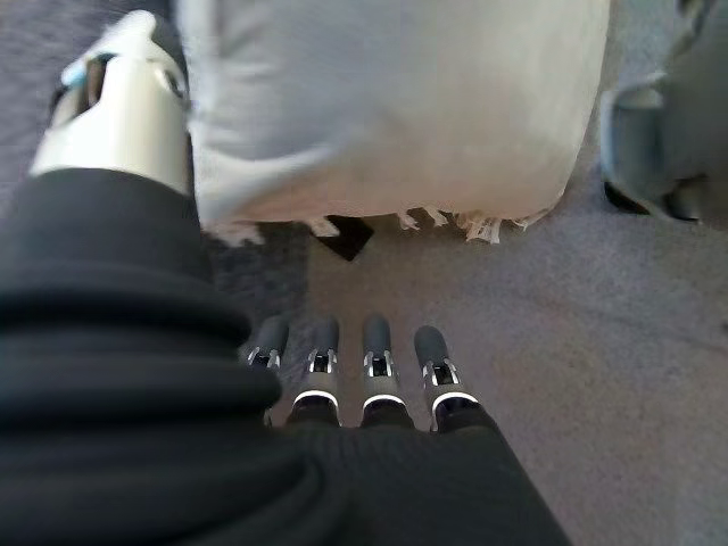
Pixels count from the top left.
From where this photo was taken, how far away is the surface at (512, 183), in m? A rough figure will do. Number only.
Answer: 0.31
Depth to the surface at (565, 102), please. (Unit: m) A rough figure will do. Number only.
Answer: 0.29
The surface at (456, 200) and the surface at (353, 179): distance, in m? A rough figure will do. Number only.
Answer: 0.13
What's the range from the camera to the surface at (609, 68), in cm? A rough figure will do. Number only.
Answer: 35
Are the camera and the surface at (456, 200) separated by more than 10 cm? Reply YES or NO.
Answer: YES
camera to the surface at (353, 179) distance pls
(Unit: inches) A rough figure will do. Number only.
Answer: 8
